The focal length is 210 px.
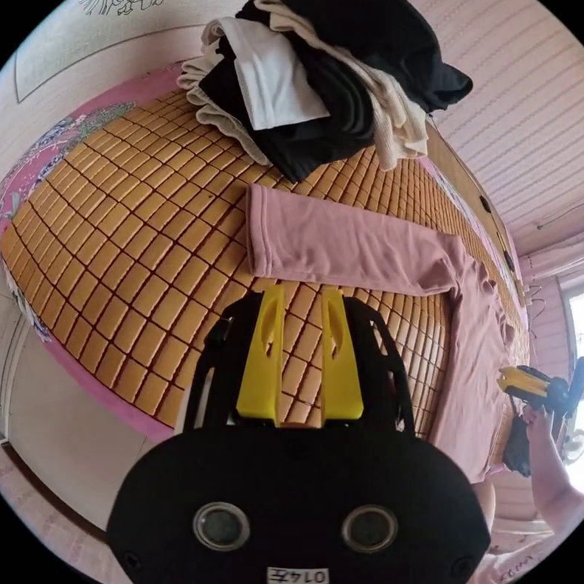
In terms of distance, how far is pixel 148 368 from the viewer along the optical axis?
0.527 feet

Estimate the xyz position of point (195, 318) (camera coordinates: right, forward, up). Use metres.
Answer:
(-0.094, 0.190, -0.026)

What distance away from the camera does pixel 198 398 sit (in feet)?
0.216

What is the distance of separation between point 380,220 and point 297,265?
0.194 meters

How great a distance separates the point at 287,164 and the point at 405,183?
0.371 meters

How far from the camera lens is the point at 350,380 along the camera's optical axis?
0.229 ft

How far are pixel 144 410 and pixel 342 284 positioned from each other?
0.264 meters

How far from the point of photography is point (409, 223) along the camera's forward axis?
366 millimetres

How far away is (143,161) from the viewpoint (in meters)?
0.200

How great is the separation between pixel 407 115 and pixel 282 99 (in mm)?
139

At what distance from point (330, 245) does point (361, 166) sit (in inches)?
9.64

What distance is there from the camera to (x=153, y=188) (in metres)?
0.202

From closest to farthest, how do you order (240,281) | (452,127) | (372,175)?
(240,281) < (372,175) < (452,127)

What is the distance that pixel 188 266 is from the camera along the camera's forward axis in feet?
0.655

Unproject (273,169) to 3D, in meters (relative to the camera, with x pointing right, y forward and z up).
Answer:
(-0.029, 0.276, 0.181)

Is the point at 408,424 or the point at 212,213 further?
the point at 212,213

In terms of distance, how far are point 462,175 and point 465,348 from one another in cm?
115.0

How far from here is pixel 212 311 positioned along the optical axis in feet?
0.652

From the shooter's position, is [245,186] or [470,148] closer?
[245,186]

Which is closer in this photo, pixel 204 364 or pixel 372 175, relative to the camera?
pixel 204 364

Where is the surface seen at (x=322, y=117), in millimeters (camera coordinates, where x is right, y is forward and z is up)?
(28, 164, 176)

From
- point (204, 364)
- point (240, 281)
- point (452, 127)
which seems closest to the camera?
point (204, 364)

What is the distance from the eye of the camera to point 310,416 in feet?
0.669
